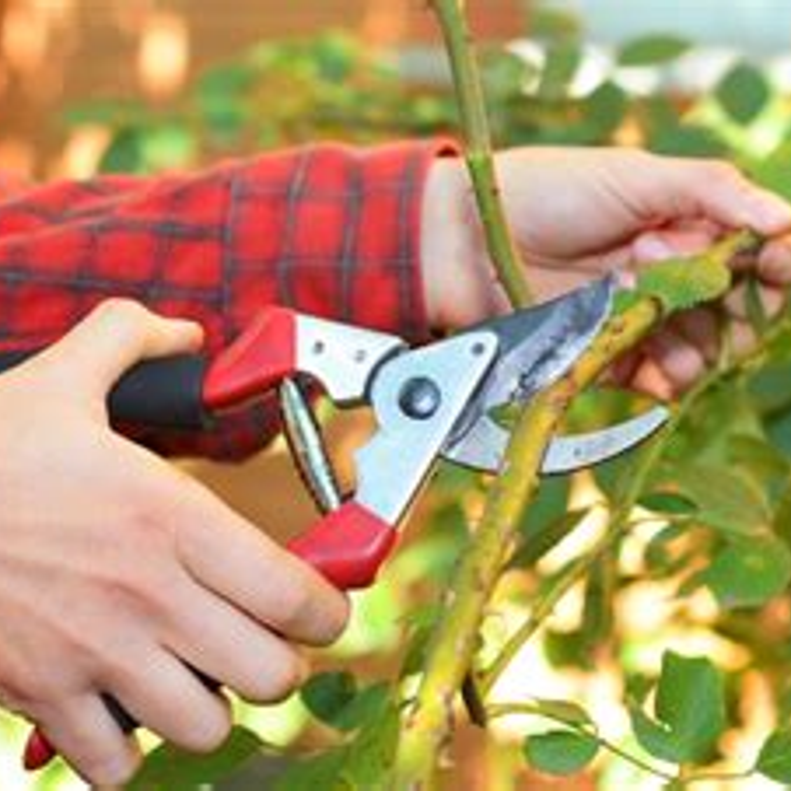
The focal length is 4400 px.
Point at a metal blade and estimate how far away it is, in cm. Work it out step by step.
Position in the image: (558, 449)
Edges: (442, 456), (663, 425)
Apparent size = √((663 − 442)² + (456 − 425)²) = 223 px
True size ≈ 6.2 cm
Distance = focal length × true size / apparent size = 4400 × 6.2 / 223 = 122.3 cm
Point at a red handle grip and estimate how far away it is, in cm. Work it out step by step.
Position in the image: (327, 554)
Edges: (26, 757), (386, 523)
Apparent size = √((386 − 26)² + (757 − 523)²) = 429 px
True size ≈ 11.4 cm
Distance = focal length × true size / apparent size = 4400 × 11.4 / 429 = 116.9 cm
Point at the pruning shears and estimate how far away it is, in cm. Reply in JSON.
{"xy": [379, 383], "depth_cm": 122.7}
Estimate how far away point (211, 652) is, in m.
1.131
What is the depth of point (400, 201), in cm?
143.3
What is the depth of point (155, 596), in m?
1.123
